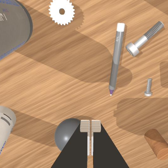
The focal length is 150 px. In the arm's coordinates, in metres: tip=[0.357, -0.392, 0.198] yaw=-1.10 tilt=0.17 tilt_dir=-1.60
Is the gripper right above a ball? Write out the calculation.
Ball: at (65, 132)
Where the gripper would land: (80, 78)
Error right in the picture ≈ -0.025 m
Error up in the picture ≈ -0.062 m
Picture right, in the arm's axes = (cos(yaw), sin(yaw)) = (cos(-1.10), sin(-1.10)) = (0.454, -0.891)
Picture up, in the arm's axes = (-sin(yaw), cos(yaw)) = (0.891, 0.454)
Move = error right × picture right + error up × picture up = -0.025 × (0.454, -0.891) + (-0.062) × (0.891, 0.454) = (-0.067, -0.006) m
New position = tip + move = (0.357, -0.392) + (-0.067, -0.006) = (0.290, -0.398) m
Length of the move = √((-0.067)² + (-0.006)²) = 0.067 m
Lined up (within 0.02 m)? 0.067 ≥ 0.02, so no
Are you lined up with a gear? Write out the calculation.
Gear: at (56, 14)
Where the gripper would land: (80, 78)
Error right in the picture ≈ -0.025 m
Error up in the picture ≈ 0.086 m
Picture right, in the arm's axes = (cos(yaw), sin(yaw)) = (cos(-1.10), sin(-1.10)) = (0.454, -0.891)
Picture up, in the arm's axes = (-sin(yaw), cos(yaw)) = (0.891, 0.454)
Move = error right × picture right + error up × picture up = -0.025 × (0.454, -0.891) + 0.086 × (0.891, 0.454) = (0.065, 0.061) m
New position = tip + move = (0.357, -0.392) + (0.065, 0.061) = (0.422, -0.331) m
Length of the move = √(0.065² + 0.061²) = 0.089 m
Lined up (within 0.02 m)? 0.089 ≥ 0.02, so no
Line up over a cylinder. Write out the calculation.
Cylinder: at (158, 144)
Where the gripper would land: (80, 78)
Error right in the picture ≈ 0.130 m
Error up in the picture ≈ -0.117 m
Picture right, in the arm's axes = (cos(yaw), sin(yaw)) = (cos(-1.10), sin(-1.10)) = (0.454, -0.891)
Picture up, in the arm's axes = (-sin(yaw), cos(yaw)) = (0.891, 0.454)
Move = error right × picture right + error up × picture up = 0.130 × (0.454, -0.891) + (-0.117) × (0.891, 0.454) = (-0.045, -0.169) m
New position = tip + move = (0.357, -0.392) + (-0.045, -0.169) = (0.312, -0.561) m
Length of the move = √((-0.045)² + (-0.169)²) = 0.175 m
Lined up before the move (within 0.02 m)? 0.175 ≥ 0.02, so no
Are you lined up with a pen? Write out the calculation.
Pen: at (116, 56)
Where the gripper would land: (80, 78)
Error right in the picture ≈ 0.050 m
Error up in the picture ≈ 0.034 m
Picture right, in the arm's axes = (cos(yaw), sin(yaw)) = (cos(-1.10), sin(-1.10)) = (0.454, -0.891)
Picture up, in the arm's axes = (-sin(yaw), cos(yaw)) = (0.891, 0.454)
Move = error right × picture right + error up × picture up = 0.050 × (0.454, -0.891) + 0.034 × (0.891, 0.454) = (0.053, -0.029) m
New position = tip + move = (0.357, -0.392) + (0.053, -0.029) = (0.410, -0.421) m
Length of the move = √(0.053² + (-0.029)²) = 0.060 m
Lined up (within 0.02 m)? 0.060 ≥ 0.02, so no
